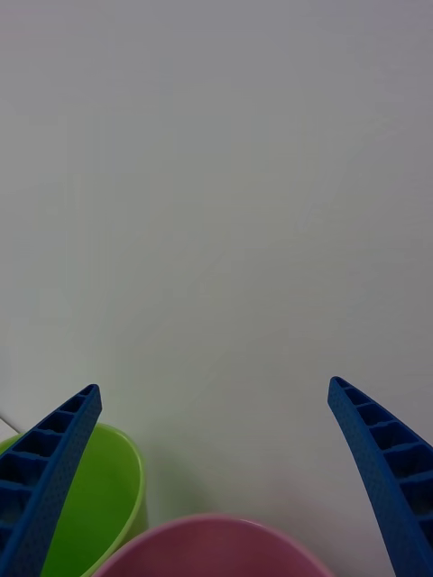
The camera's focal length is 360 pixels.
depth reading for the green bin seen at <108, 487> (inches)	13.6
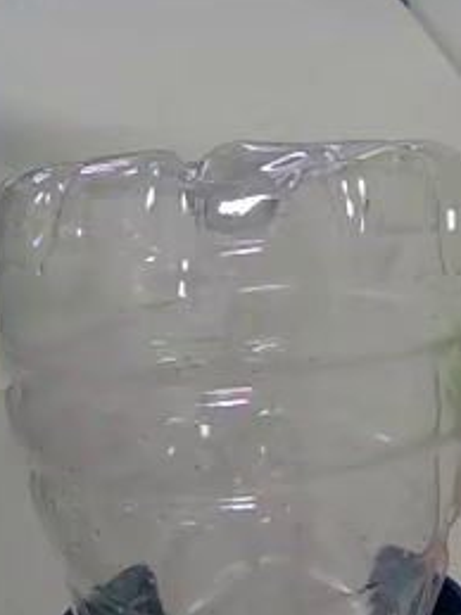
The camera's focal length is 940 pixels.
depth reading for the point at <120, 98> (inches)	25.8
